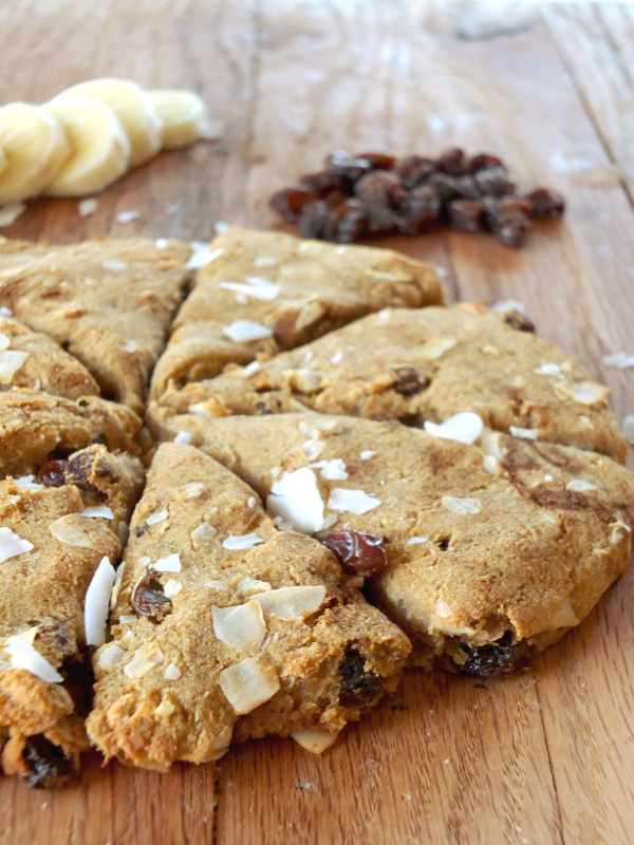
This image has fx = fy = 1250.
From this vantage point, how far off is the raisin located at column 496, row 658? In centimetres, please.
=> 22.7
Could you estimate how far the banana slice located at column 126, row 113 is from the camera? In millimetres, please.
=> 367
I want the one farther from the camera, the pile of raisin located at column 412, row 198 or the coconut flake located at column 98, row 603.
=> pile of raisin
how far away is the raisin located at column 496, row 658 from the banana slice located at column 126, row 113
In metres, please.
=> 0.213
